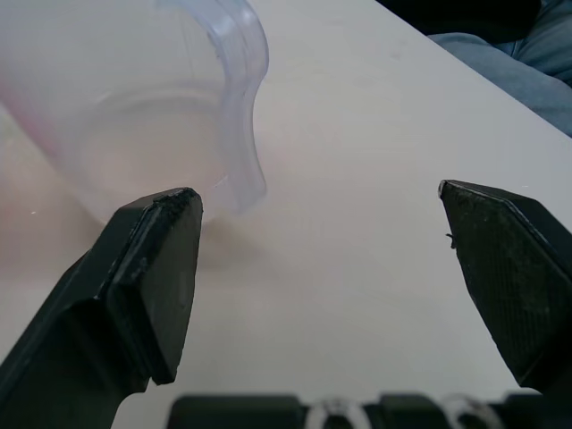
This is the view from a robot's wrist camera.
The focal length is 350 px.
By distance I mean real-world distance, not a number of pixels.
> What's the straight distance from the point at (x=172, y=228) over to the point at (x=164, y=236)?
around 0.5 centimeters
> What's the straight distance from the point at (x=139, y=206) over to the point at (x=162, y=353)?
around 2.9 centimeters
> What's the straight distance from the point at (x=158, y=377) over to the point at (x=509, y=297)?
around 7.1 centimeters
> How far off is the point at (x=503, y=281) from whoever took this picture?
around 7.0 centimeters
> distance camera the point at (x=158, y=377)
around 6.9 centimeters
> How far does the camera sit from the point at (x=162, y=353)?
around 6.5 centimeters
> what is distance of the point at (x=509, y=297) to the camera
around 6.9 centimeters
